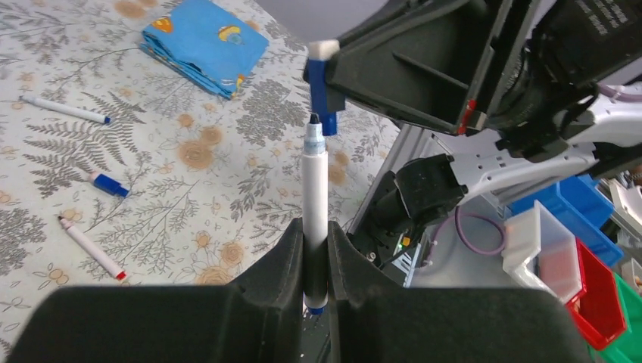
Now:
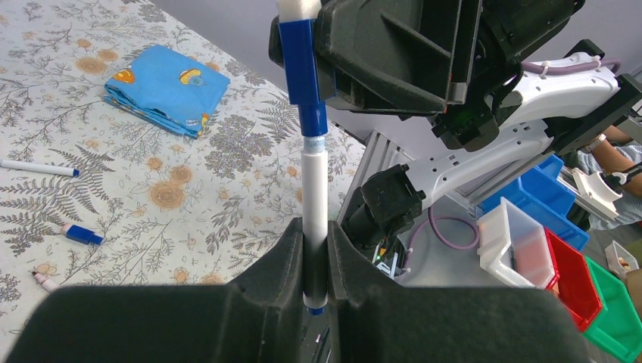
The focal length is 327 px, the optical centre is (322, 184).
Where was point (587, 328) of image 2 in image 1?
[606, 347]
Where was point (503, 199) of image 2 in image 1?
[537, 202]
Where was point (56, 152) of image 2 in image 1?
[89, 96]
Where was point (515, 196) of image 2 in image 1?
[550, 201]
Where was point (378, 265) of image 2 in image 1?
[401, 255]
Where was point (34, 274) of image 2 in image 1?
[60, 218]
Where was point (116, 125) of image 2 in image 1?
[151, 75]
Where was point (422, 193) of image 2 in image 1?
[464, 187]
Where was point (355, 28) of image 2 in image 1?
moved
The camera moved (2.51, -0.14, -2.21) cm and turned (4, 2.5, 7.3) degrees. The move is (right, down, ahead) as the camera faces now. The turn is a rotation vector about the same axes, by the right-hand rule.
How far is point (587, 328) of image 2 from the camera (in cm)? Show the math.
In image 1: (606, 347)
Lens distortion: small
Without the rotation = (606, 347) rotated by (-4, -2.5, -7.3) degrees = (610, 333)
Disparity in x = 610 - 587 = 23 px
Pixels from centre = 610 - 322 = 288 px
Depth = (focal length * move right - pixels from centre * move ahead) / disparity = (327 * 2.51 - 288 * (-2.21)) / 23 = (820.77 - (-636.48)) / 23 = 1457.25 / 23 = 63.4 cm
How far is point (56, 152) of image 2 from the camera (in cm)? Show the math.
In image 1: (89, 96)
Lens distortion: small
Without the rotation = (89, 96) rotated by (-4, -2.5, -7.3) degrees = (62, 149)
Disparity in x = 62 - 56 = 6 px, too small to triangulate
Depth by eye: about 40.9 cm
